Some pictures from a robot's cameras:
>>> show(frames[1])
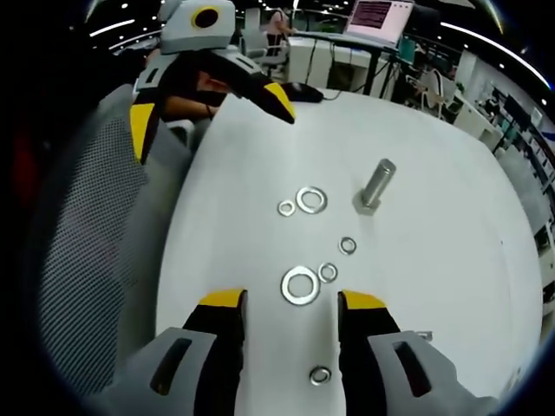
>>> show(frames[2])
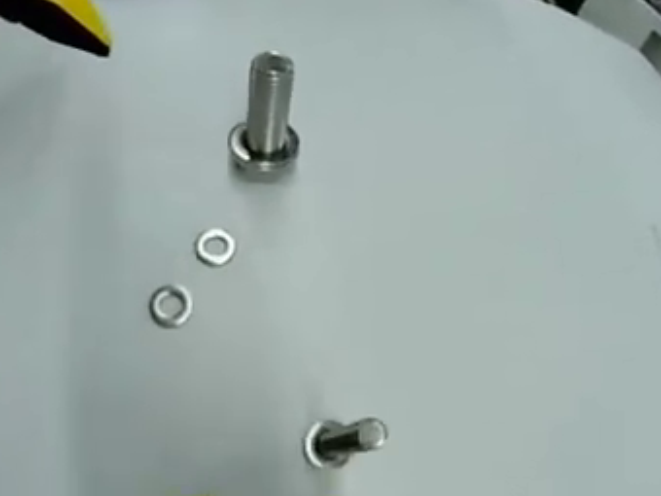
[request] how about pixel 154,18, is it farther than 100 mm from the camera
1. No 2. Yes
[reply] 2
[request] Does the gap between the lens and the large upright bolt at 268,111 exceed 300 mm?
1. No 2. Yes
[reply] 1
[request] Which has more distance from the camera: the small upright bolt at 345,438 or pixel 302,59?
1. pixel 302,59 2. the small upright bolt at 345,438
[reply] 1
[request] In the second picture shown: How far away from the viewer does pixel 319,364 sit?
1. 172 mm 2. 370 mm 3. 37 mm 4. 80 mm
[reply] 1
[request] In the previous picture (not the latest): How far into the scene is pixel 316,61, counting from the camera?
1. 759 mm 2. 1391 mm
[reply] 2
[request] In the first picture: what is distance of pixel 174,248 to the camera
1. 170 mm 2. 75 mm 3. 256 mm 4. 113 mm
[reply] 1
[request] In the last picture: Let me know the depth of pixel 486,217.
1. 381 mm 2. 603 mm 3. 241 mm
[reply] 3
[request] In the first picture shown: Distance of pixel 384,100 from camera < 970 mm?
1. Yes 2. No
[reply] 1
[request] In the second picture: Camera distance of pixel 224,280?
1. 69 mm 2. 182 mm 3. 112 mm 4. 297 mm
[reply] 2
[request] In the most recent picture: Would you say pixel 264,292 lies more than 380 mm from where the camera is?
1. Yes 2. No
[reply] 2
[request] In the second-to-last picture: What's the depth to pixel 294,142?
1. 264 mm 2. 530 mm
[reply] 1
